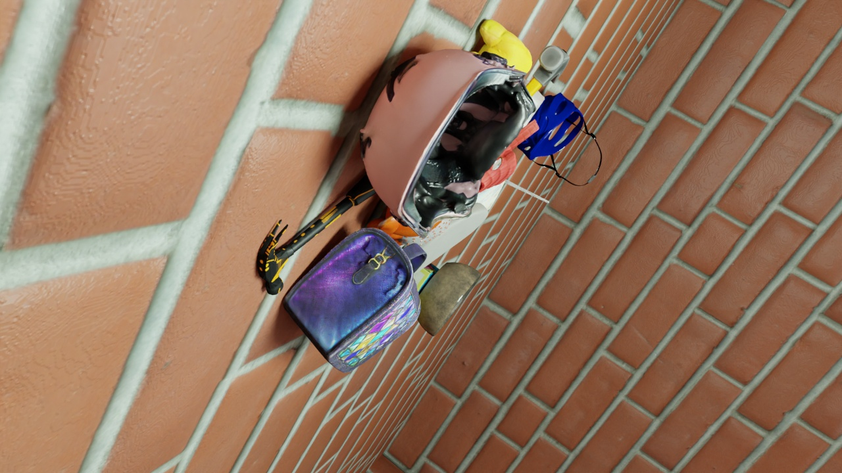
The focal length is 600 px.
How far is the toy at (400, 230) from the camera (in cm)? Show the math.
Edges: (378, 211), (446, 228)
Real size ≈ 10.9 cm
Apparent size = √((446 - 378)² + (228 - 211)²) = 70 px
Distance = focal length · real size / apparent size = 600 · 10.9 / 70 = 93.4 cm
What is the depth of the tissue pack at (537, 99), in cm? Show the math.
Edges: (534, 74), (496, 169)
Real size ≈ 20.2 cm
Apparent size = √((534 - 496)² + (169 - 74)²) = 102 px
Distance = focal length · real size / apparent size = 600 · 20.2 / 102 = 118.8 cm
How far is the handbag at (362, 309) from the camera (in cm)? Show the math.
Edges: (310, 340), (420, 248)
Real size ≈ 22.3 cm
Apparent size = √((420 - 310)² + (340 - 248)²) = 143 px
Distance = focal length · real size / apparent size = 600 · 22.3 / 143 = 93.6 cm
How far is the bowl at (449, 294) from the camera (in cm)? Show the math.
Edges: (472, 267), (424, 330)
Real size ≈ 16.2 cm
Apparent size = √((472 - 424)² + (330 - 267)²) = 79 px
Distance = focal length · real size / apparent size = 600 · 16.2 / 79 = 123.0 cm
